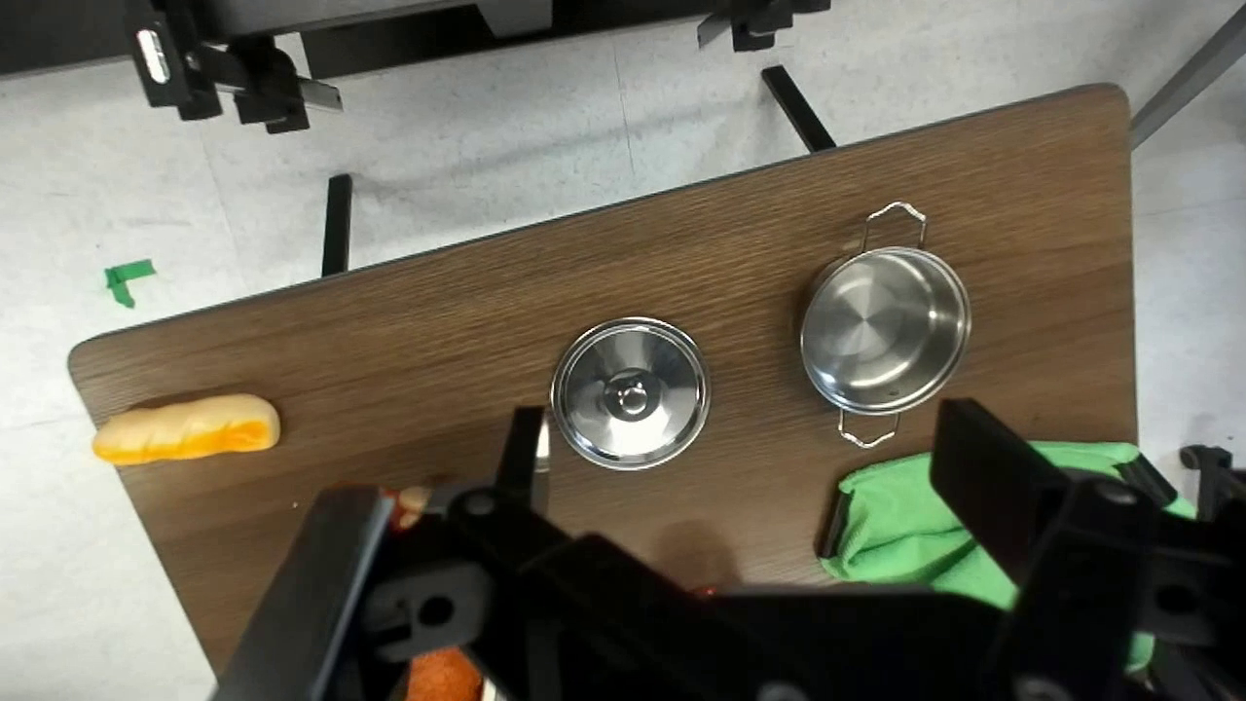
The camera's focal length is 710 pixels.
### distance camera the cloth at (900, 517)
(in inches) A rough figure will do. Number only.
19

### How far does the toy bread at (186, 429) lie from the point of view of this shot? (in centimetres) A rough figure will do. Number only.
41

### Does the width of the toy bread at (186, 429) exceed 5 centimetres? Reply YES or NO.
NO

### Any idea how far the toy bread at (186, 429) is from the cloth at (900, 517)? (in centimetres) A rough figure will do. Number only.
45

